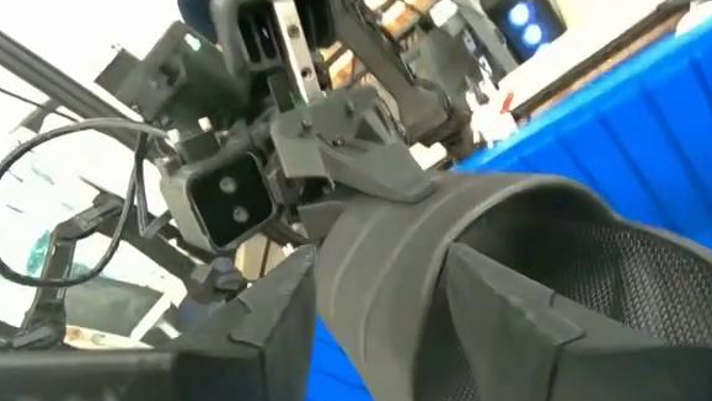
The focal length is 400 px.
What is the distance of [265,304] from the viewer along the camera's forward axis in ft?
0.232

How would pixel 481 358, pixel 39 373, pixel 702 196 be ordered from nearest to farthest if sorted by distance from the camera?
pixel 39 373
pixel 481 358
pixel 702 196

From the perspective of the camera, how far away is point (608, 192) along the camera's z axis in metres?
0.375

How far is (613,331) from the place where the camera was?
0.210 ft

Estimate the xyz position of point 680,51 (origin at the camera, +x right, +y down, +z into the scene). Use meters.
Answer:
(0.242, -0.111, 0.295)

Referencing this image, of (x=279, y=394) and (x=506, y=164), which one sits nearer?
(x=279, y=394)

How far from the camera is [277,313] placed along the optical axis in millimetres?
67

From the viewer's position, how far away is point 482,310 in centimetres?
8.6

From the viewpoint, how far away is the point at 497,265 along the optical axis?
9.1 cm

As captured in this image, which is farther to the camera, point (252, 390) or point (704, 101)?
point (704, 101)

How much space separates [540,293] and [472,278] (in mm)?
16

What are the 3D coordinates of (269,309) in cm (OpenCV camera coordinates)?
(-1.5, 1.8, 6.8)

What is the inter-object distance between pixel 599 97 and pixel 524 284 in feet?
1.002

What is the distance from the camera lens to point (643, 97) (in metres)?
0.318

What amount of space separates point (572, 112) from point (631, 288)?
244 mm

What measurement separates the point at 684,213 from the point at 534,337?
42.8cm

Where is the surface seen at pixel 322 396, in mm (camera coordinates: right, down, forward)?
(-36, 212, 437)

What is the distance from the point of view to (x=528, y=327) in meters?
0.069

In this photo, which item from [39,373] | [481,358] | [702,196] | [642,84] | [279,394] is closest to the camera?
[39,373]

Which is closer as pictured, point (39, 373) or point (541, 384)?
point (39, 373)

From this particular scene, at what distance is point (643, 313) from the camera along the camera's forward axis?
120mm

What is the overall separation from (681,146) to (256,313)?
0.412 m
